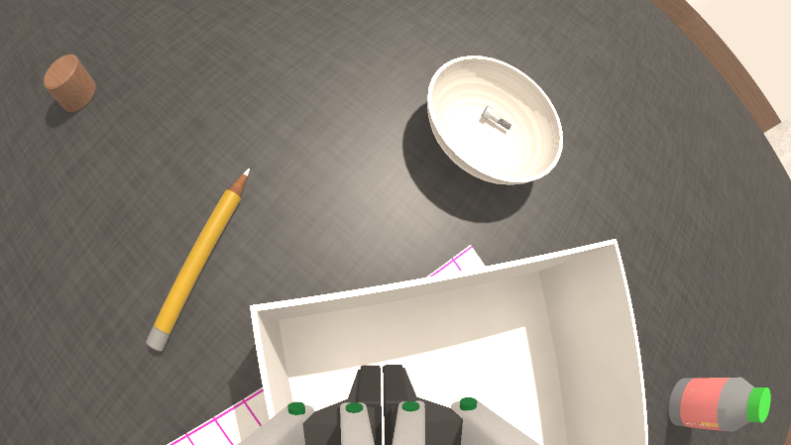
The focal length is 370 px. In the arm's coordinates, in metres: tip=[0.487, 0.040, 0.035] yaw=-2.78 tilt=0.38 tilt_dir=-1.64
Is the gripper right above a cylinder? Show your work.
Cylinder: at (69, 83)
Where the gripper would land: (352, 368)
Offset right in the picture ≈ -0.237 m
Offset up in the picture ≈ 0.204 m
Picture right, in the arm's axes = (cos(yaw), sin(yaw)) = (cos(-2.78), sin(-2.78)) = (-0.935, -0.354)
Picture up, in the arm's axes = (-sin(yaw), cos(yaw)) = (0.354, -0.935)
Move = offset right * picture right + offset up * picture up = -0.237 * (-0.935, -0.354) + 0.204 * (0.354, -0.935) = (0.294, -0.107) m
Target = tip + move = (0.487, 0.040) + (0.294, -0.107) = (0.781, -0.067) m
Distance to move = sqrt(0.294^2 + (-0.107)^2) = 0.313 m
Lined up (within 0.02 m)? 0.313 >= 0.02, so no
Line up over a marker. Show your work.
Marker: at (194, 265)
Where the gripper would land: (352, 368)
Offset right in the picture ≈ -0.101 m
Offset up in the picture ≈ 0.063 m
Picture right, in the arm's axes = (cos(yaw), sin(yaw)) = (cos(-2.78), sin(-2.78)) = (-0.935, -0.354)
Picture up, in the arm's axes = (-sin(yaw), cos(yaw)) = (0.354, -0.935)
Move = offset right * picture right + offset up * picture up = -0.101 * (-0.935, -0.354) + 0.063 * (0.354, -0.935) = (0.117, -0.023) m
Target = tip + move = (0.487, 0.040) + (0.117, -0.023) = (0.604, 0.017) m
Distance to move = sqrt(0.117^2 + (-0.023)^2) = 0.119 m
Lined up before the move (within 0.02 m)? 0.119 >= 0.02, so no
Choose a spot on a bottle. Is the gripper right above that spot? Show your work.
Bottle: at (718, 403)
Where the gripper would land: (352, 368)
Offset right in the picture ≈ 0.301 m
Offset up in the picture ≈ -0.071 m
Picture right, in the arm's axes = (cos(yaw), sin(yaw)) = (cos(-2.78), sin(-2.78)) = (-0.935, -0.354)
Picture up, in the arm's axes = (-sin(yaw), cos(yaw)) = (0.354, -0.935)
Move = offset right * picture right + offset up * picture up = 0.301 * (-0.935, -0.354) + (-0.071) * (0.354, -0.935) = (-0.307, -0.040) m
Target = tip + move = (0.487, 0.040) + (-0.307, -0.040) = (0.180, 0.000) m
Distance to move = sqrt((-0.307)^2 + (-0.040)^2) = 0.310 m
Lined up (within 0.02 m)? 0.310 >= 0.02, so no
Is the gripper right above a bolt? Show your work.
Bolt: at (495, 118)
Where the gripper would land: (352, 368)
Offset right in the picture ≈ 0.116 m
Offset up in the picture ≈ 0.186 m
Picture right, in the arm's axes = (cos(yaw), sin(yaw)) = (cos(-2.78), sin(-2.78)) = (-0.935, -0.354)
Picture up, in the arm's axes = (-sin(yaw), cos(yaw)) = (0.354, -0.935)
Move = offset right * picture right + offset up * picture up = 0.116 * (-0.935, -0.354) + 0.186 * (0.354, -0.935) = (-0.043, -0.215) m
Target = tip + move = (0.487, 0.040) + (-0.043, -0.215) = (0.444, -0.175) m
Distance to move = sqrt((-0.043)^2 + (-0.215)^2) = 0.219 m
Lined up (within 0.02 m)? 0.219 >= 0.02, so no
